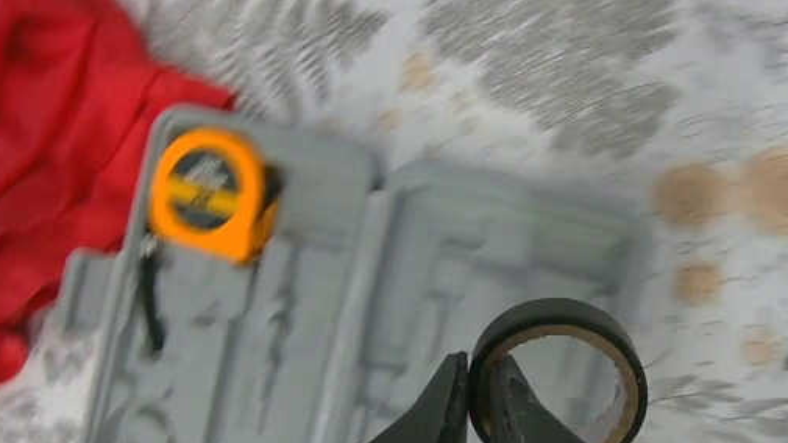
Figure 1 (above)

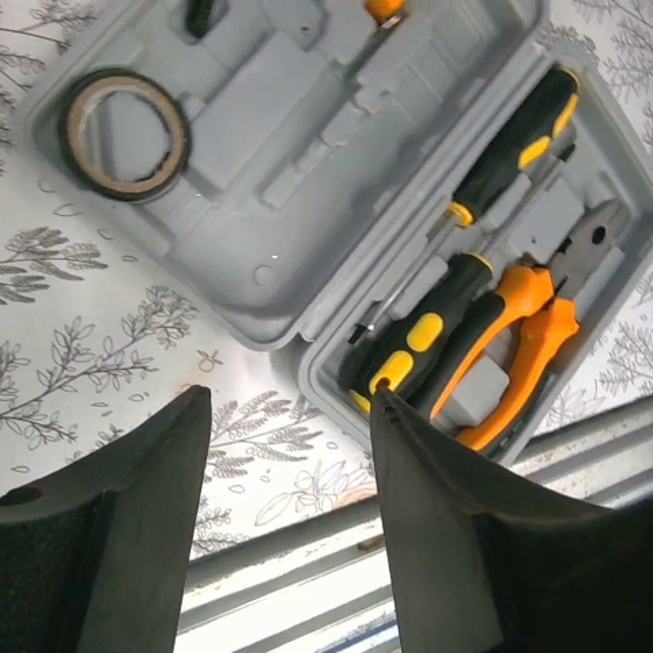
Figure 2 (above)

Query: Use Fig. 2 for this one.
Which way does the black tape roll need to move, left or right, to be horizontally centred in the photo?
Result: right
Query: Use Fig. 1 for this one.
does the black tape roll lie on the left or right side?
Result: right
